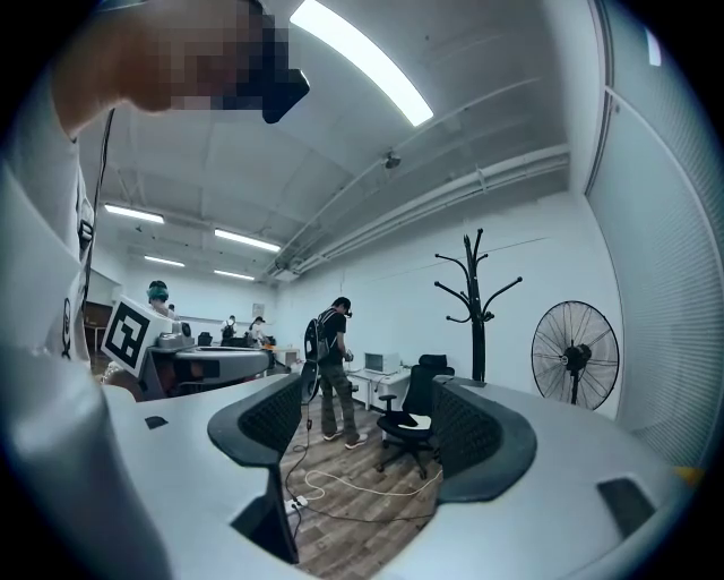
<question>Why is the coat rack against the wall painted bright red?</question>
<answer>The coat rack isn't red; it's black.</answer>
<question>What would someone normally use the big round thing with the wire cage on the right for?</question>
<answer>It's a fan, normally used to move air around and cool a room.</answer>
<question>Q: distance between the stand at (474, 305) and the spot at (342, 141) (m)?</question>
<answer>2.54 meters</answer>
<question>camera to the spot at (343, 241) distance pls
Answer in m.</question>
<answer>2.68 meters</answer>
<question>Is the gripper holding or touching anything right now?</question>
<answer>No, the gripper doesn't appear to be holding or touching anything.</answer>
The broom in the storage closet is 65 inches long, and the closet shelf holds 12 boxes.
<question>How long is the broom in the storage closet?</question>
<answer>65 inches</answer>
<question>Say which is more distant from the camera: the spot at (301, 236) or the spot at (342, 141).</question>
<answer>the spot at (301, 236)</answer>
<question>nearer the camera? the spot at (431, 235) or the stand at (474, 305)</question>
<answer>the stand at (474, 305)</answer>
